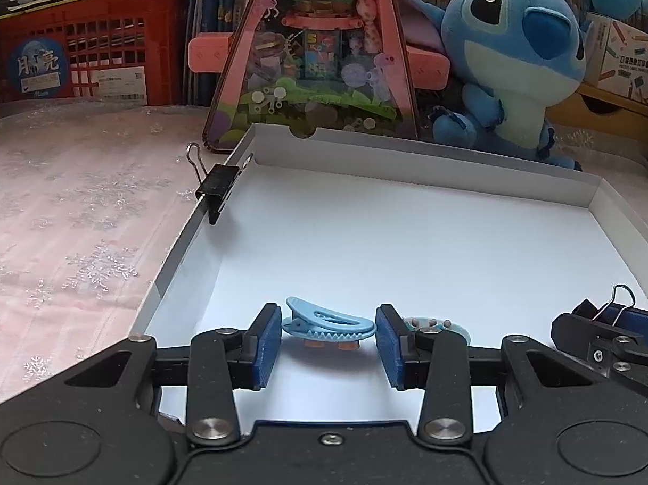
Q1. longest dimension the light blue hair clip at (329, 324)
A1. 3.2 cm.

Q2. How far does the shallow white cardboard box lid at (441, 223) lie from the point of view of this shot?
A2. 25.9 cm.

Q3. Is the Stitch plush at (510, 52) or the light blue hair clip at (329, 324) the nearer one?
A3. The light blue hair clip.

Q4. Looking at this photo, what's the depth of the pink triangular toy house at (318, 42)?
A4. 29.4 cm.

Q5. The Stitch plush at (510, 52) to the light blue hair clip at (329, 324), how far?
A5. 26.0 cm.

